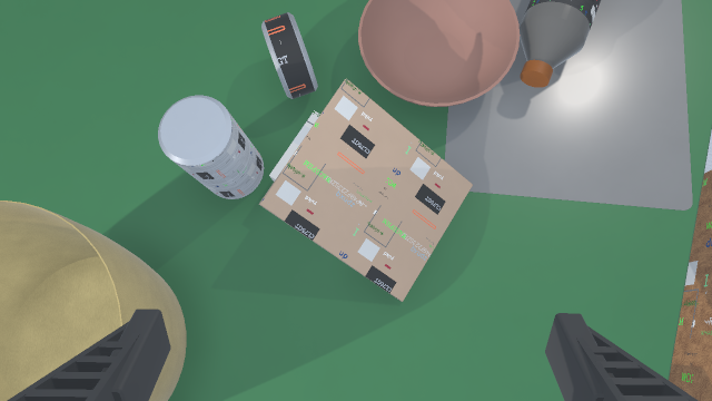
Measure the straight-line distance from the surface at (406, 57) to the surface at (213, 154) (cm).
About 25.9 centimetres.
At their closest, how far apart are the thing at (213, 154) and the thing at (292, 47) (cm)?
About 6.2 centimetres.
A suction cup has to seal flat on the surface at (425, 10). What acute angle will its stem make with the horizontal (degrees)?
About 49 degrees.
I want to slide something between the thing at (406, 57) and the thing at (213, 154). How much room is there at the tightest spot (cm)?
About 14.2 centimetres.
